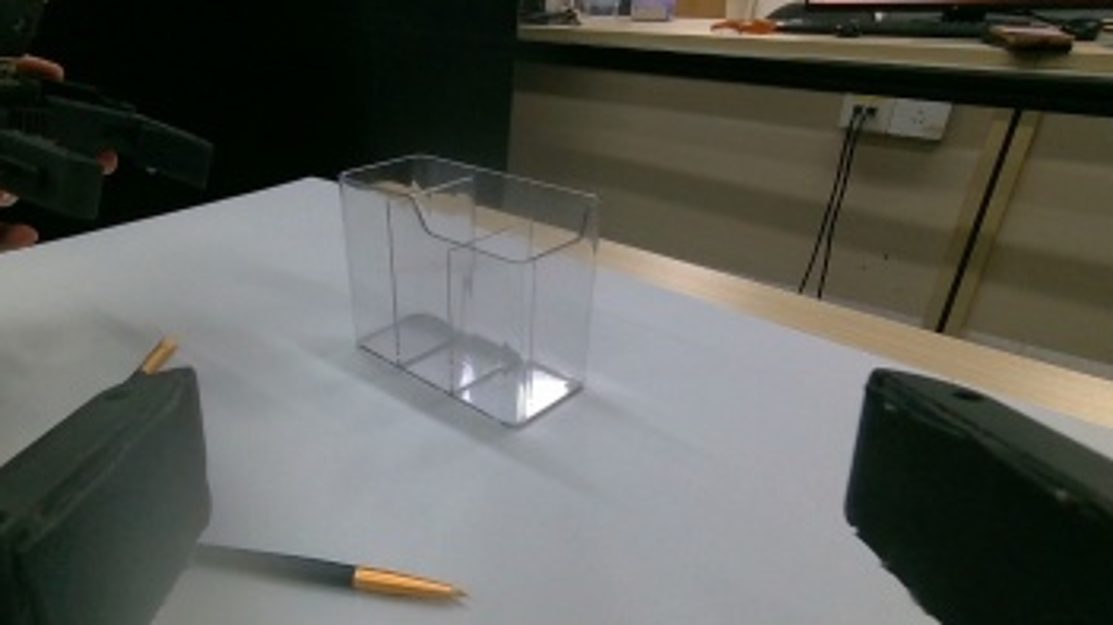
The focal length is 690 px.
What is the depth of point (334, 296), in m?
0.462
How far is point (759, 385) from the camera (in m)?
0.356
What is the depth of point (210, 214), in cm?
62.7
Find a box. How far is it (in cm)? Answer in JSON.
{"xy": [474, 287], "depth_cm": 30.6}
